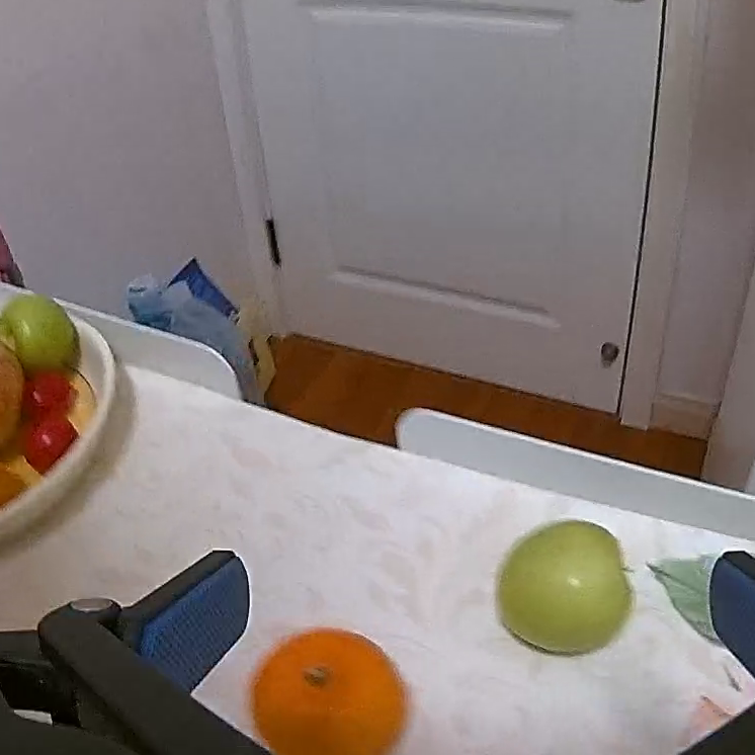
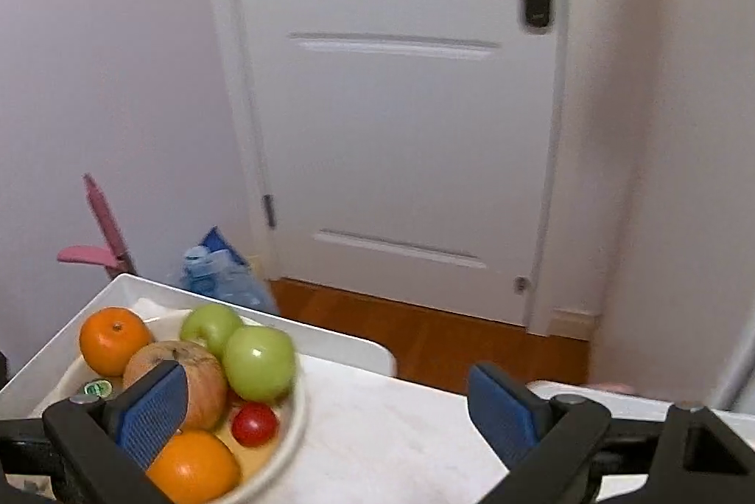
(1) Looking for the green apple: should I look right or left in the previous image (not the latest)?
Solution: right
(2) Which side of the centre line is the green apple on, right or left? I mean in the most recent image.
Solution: left
